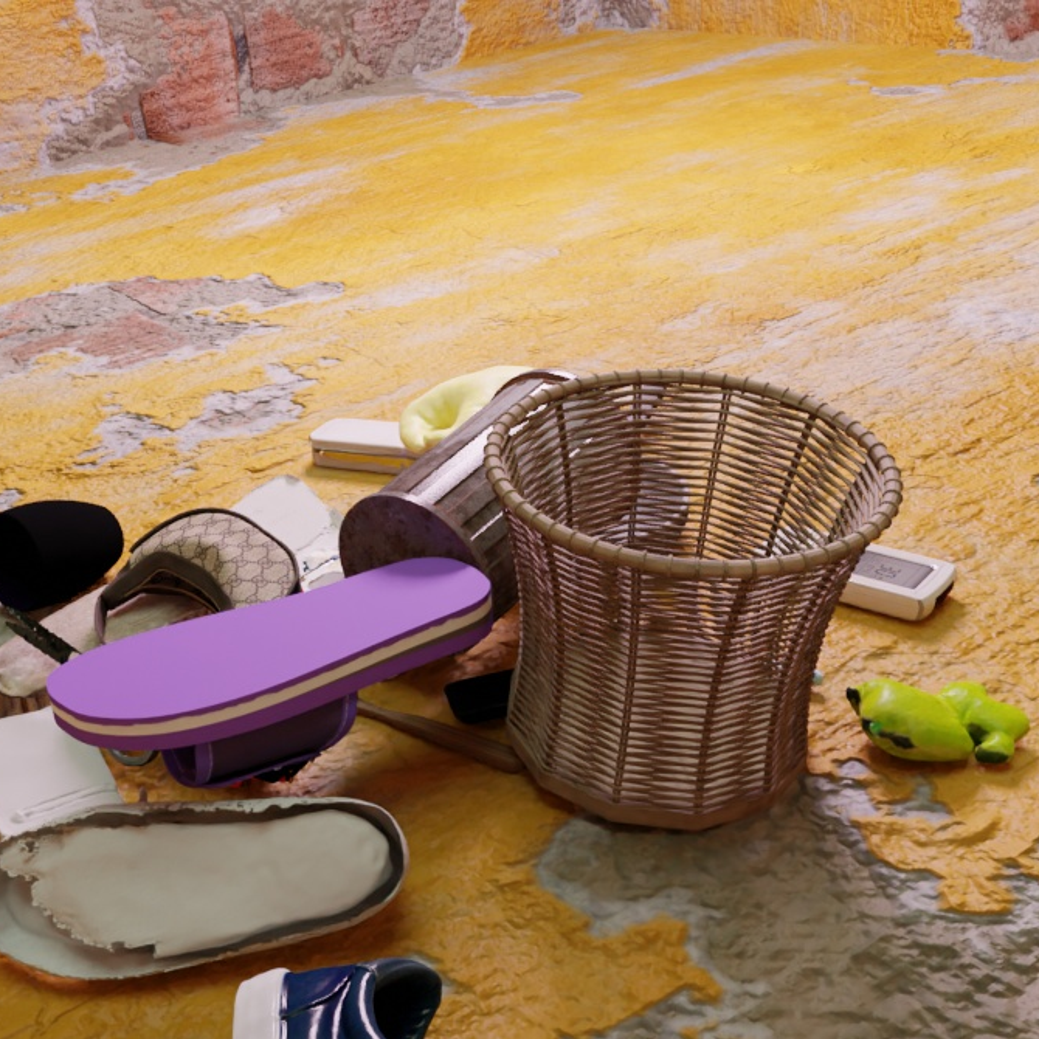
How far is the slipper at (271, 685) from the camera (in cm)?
83.7
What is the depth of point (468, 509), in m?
0.92
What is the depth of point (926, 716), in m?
0.85
